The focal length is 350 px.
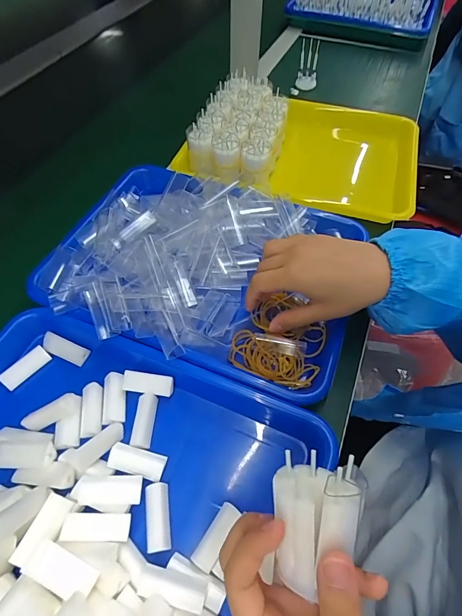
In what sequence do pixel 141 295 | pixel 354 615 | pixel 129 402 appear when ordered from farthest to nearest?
pixel 141 295
pixel 129 402
pixel 354 615

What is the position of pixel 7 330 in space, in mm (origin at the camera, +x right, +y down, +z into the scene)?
(-221, 22, 350)

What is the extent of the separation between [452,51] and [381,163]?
2.038 feet

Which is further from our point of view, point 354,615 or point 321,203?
point 321,203

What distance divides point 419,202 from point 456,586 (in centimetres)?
92.9

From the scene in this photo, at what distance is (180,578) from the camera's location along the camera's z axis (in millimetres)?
240

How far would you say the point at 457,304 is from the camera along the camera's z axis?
28.8cm

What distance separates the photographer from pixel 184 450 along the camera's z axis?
32.0cm

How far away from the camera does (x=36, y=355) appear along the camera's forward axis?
0.349m

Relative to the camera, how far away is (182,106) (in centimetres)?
115.8

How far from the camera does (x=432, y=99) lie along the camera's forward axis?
102.1 cm

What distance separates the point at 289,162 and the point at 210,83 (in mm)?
581

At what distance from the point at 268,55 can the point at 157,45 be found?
0.330 meters

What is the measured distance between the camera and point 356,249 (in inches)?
12.49

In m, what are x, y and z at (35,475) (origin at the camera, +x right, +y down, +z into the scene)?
(-0.154, 0.132, 0.279)

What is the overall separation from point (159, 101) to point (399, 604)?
1.342 meters

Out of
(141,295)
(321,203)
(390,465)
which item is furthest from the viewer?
(321,203)

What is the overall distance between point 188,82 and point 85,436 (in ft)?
3.675

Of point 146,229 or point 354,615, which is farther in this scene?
point 146,229

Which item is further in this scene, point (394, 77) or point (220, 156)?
point (394, 77)

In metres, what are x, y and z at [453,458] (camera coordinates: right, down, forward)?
(0.200, 0.135, 0.316)

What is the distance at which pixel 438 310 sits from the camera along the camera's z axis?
0.294 metres

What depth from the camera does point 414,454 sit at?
1.285ft
